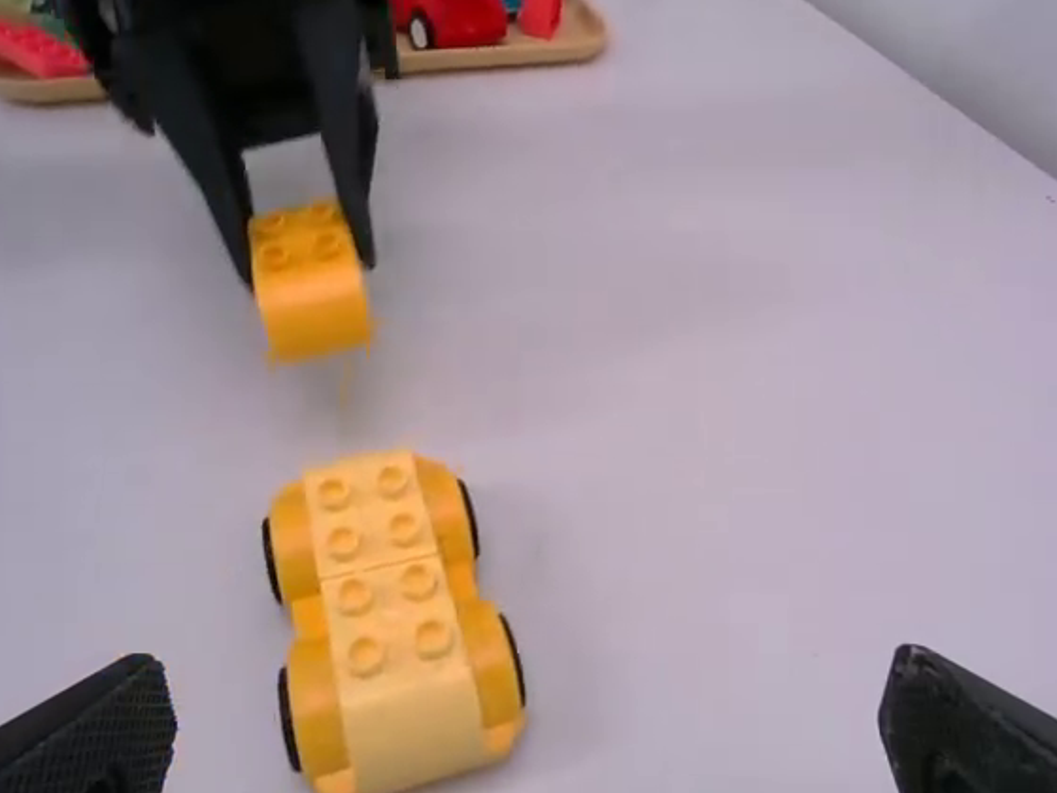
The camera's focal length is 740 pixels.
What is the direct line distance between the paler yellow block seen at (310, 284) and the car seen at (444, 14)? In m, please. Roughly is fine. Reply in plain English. The actual distance between the paler yellow block seen at (310, 284) and the car seen at (444, 14) is close to 0.32 metres.
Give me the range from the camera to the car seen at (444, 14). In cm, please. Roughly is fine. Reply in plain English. Along the camera's viewing axis, the car seen at (444, 14) is 46 centimetres out.
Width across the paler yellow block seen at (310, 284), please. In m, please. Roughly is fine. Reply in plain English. Width-wise, the paler yellow block seen at (310, 284) comes in at 0.03 metres.
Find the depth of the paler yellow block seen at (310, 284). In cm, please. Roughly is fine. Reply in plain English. The paler yellow block seen at (310, 284) sits 22 centimetres from the camera.
